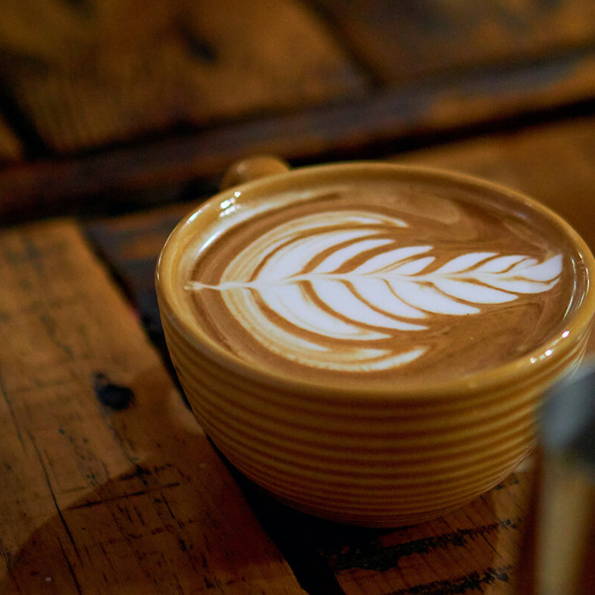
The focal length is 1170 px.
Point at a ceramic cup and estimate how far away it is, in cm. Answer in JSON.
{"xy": [371, 333], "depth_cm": 28.6}
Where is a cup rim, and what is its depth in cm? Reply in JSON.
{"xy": [380, 390], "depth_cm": 24.9}
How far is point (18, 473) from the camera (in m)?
0.313
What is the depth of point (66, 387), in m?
0.346
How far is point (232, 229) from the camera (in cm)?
32.5
